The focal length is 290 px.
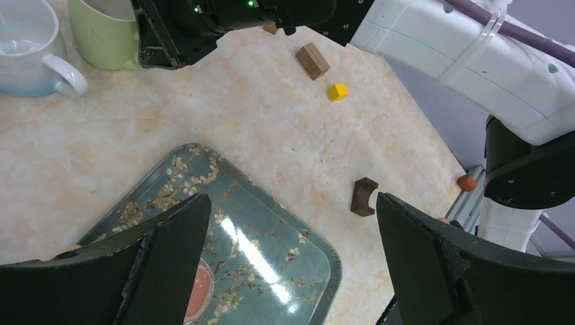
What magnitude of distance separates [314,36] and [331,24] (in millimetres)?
432

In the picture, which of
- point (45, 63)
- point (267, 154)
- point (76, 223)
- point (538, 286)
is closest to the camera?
point (538, 286)

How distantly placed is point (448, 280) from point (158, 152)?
0.39 metres

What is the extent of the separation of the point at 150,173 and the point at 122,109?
0.10m

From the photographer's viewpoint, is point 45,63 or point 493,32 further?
point 45,63

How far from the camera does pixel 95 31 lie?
0.32m

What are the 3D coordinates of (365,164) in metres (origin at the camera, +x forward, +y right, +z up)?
(0.562, 0.141, -0.004)

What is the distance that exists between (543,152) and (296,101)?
0.37 metres

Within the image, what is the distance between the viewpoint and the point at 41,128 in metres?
0.34

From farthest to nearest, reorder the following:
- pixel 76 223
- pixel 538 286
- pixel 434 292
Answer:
pixel 76 223
pixel 434 292
pixel 538 286

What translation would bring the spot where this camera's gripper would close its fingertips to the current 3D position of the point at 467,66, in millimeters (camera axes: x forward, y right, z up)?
(67, 131, 91)

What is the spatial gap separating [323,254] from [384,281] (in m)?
0.13

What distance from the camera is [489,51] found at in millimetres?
204

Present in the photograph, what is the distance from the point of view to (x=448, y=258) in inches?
3.22

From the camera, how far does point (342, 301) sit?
449 millimetres

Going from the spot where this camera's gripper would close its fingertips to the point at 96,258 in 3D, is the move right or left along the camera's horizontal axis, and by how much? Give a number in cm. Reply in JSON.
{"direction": "left", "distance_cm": 4.6}

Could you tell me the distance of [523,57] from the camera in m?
0.20

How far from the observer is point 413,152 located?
0.64 meters

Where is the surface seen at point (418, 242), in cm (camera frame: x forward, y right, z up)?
(10.0, 4.4, -2.7)

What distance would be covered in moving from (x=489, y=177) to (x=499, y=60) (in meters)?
0.12

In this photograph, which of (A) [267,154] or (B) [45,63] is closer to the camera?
(B) [45,63]

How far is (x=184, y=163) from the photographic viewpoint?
40.1 centimetres

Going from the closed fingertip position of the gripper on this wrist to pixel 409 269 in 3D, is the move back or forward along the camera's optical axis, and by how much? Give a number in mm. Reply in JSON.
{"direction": "back", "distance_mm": 41}

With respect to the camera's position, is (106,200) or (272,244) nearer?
(106,200)

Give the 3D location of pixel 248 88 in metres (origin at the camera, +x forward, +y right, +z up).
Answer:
(0.494, -0.074, 0.125)

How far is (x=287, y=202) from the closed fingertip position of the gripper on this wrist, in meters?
0.31

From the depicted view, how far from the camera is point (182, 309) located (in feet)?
0.37
